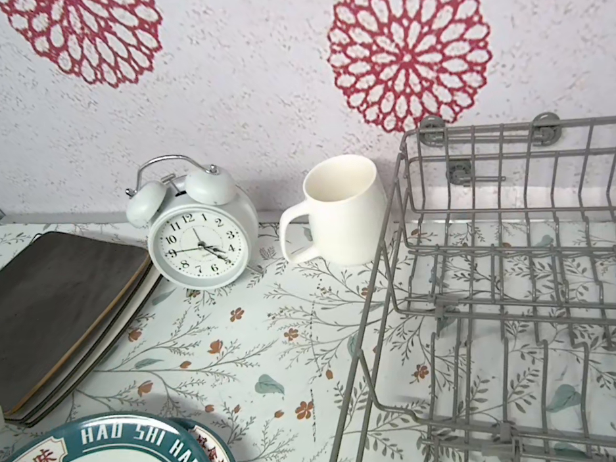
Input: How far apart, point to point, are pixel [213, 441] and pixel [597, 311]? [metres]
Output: Approximately 0.355 metres.
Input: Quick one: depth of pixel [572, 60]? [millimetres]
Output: Approximately 406 millimetres.
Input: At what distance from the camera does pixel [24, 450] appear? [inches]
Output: Approximately 16.2 inches.
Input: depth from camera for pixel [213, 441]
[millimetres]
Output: Approximately 374 millimetres.
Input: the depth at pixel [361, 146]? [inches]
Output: Approximately 21.4 inches.
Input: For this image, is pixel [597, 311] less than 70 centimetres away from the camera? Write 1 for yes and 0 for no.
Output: 1
